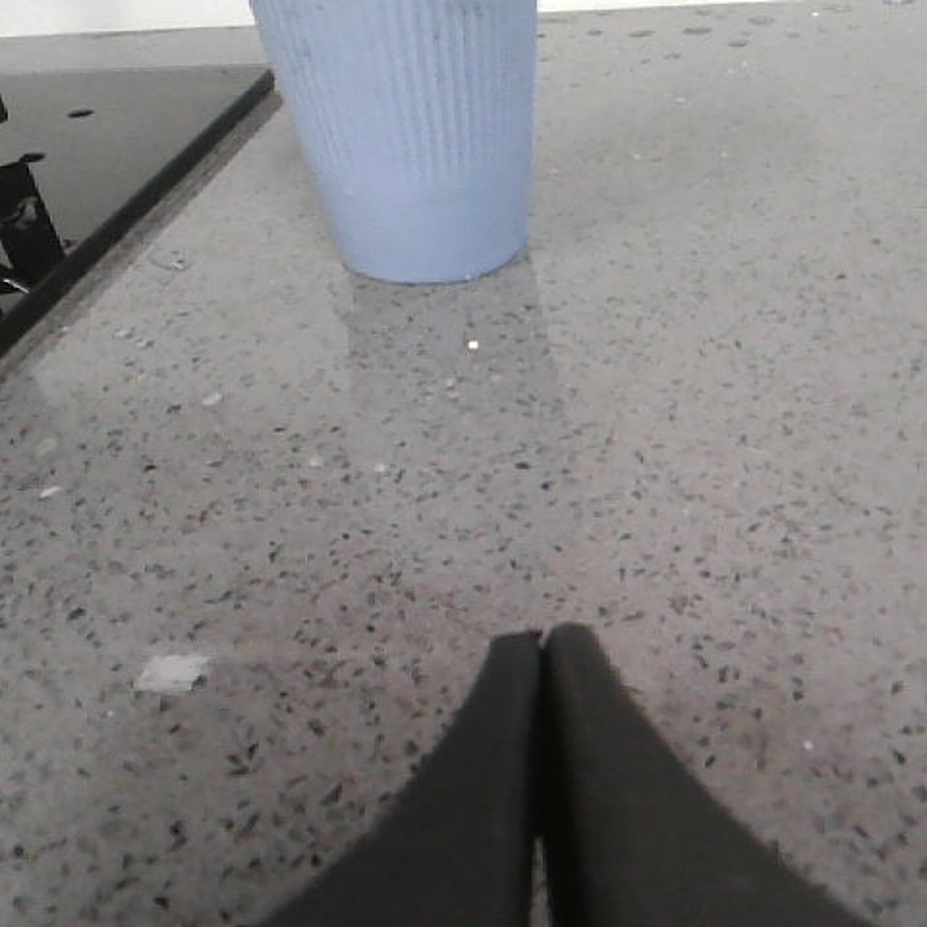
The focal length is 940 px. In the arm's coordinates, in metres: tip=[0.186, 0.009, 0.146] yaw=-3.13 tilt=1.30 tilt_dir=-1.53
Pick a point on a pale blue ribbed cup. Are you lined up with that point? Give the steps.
Pale blue ribbed cup: at (410, 126)
Where the gripper would land, going straight down: (577, 835)
Error right in the picture ~ -0.031 m
Error up in the picture ~ 0.161 m
Picture right, in the arm's axes = (cos(yaw), sin(yaw)) = (cos(-3.13), sin(-3.13)) = (-1.000, -0.012)
Picture up, in the arm's axes = (-sin(yaw), cos(yaw)) = (0.012, -1.000)
Move = error right * picture right + error up * picture up = -0.031 * (-1.000, -0.012) + 0.161 * (0.012, -1.000) = (0.033, -0.161) m
Target = tip + move = (0.186, 0.009) + (0.033, -0.161) = (0.219, -0.152) m
Distance to move = sqrt(0.033**2 + (-0.161)**2) = 0.164 m
Lined up (within 0.02 m)? 0.164 >= 0.02, so no
